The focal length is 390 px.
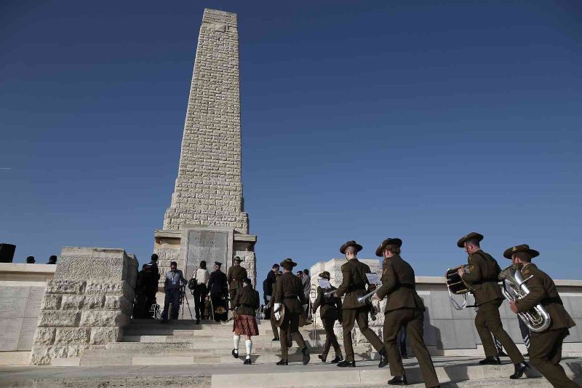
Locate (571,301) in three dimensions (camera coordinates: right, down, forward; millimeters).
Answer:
(7119, 2733, 9992)

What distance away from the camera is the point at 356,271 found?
5.82 metres

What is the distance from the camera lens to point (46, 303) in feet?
23.5

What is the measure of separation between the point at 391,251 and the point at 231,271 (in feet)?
15.1

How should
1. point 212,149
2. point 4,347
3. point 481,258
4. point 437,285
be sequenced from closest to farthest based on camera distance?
point 481,258
point 4,347
point 437,285
point 212,149

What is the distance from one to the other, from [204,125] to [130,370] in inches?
507

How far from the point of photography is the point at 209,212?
15445mm

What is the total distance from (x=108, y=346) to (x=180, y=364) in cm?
154

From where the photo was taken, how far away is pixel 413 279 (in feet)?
15.4

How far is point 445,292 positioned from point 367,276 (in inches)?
188

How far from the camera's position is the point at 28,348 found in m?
7.18

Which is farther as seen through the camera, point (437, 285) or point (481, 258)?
point (437, 285)

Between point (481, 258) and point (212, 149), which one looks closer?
point (481, 258)

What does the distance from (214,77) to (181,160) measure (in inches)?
181

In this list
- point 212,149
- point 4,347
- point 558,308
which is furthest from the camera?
point 212,149

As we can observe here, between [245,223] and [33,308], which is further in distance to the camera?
[245,223]

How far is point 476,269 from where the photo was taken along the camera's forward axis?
5355mm

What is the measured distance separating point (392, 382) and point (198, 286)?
20.6 feet

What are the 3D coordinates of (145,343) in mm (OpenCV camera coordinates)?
(-2564, 2647, 6953)

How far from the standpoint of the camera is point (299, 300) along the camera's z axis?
22.9ft

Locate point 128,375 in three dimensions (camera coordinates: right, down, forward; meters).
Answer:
(-1.81, 2.02, 4.38)

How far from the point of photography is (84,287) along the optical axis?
746cm

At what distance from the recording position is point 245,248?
44.5ft
